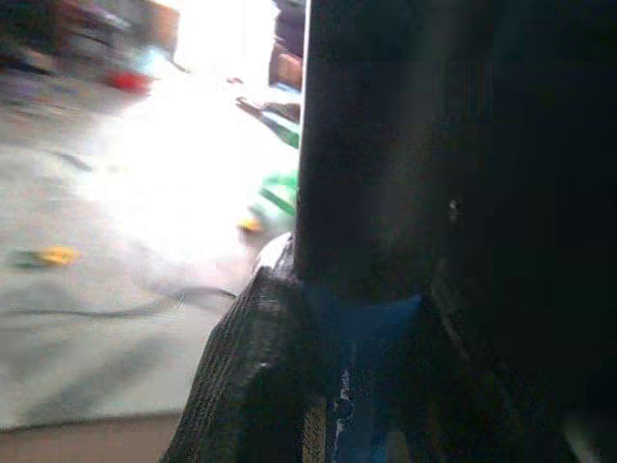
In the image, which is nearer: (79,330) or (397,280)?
(397,280)

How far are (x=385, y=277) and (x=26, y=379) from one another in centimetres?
106.3

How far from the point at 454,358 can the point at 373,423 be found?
0.89 inches

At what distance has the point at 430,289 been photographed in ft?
0.214

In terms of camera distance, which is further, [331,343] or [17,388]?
[17,388]

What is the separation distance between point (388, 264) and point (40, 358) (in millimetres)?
1073

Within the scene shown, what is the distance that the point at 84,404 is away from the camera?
33.36 inches

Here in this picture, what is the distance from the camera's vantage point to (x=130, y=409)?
2.819 feet

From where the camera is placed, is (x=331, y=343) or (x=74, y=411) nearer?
(x=331, y=343)

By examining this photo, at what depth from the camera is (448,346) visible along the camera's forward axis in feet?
0.205

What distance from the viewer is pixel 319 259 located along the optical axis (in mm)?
66

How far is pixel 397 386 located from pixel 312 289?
0.080 feet

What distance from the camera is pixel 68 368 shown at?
2.896 ft

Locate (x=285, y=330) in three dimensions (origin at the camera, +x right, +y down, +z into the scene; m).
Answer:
(-0.003, 0.016, 0.060)

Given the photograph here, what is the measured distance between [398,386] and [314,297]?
24mm

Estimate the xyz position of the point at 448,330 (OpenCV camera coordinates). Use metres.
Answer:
(0.023, 0.017, 0.062)

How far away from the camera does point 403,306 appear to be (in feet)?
0.214

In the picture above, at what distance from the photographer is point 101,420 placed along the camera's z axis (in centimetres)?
83.7

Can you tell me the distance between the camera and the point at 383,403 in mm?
72

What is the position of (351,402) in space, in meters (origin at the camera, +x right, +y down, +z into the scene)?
(0.008, 0.032, 0.069)

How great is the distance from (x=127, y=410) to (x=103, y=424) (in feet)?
0.168
